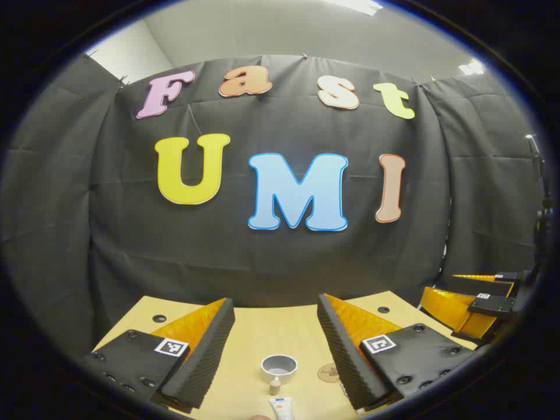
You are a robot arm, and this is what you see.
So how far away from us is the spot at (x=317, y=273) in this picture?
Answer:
That's 27.1 inches.
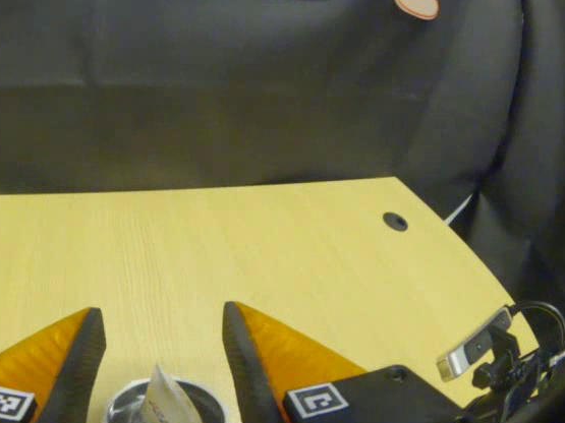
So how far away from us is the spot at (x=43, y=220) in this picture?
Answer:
That's 14.7 inches.
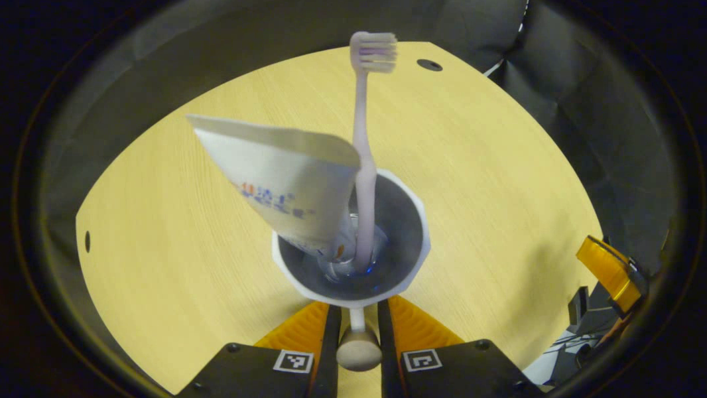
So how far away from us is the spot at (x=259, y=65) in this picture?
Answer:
That's 12.6 inches.
